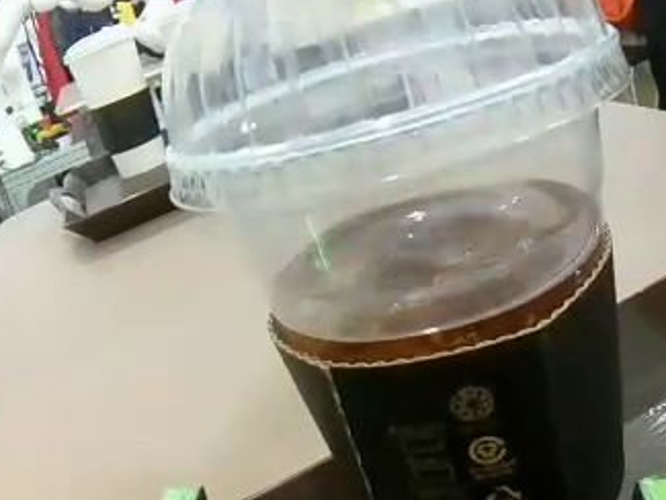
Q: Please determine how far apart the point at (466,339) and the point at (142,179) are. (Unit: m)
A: 0.755 m
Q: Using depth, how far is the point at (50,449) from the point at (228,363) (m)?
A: 0.108 m
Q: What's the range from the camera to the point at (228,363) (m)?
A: 0.390 m
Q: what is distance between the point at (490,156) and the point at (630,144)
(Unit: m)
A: 0.436 m
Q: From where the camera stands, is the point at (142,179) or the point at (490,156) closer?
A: The point at (490,156)
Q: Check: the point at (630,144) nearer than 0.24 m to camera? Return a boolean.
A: False
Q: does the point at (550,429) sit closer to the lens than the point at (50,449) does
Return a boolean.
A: True
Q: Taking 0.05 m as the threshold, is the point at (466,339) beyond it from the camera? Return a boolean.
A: True
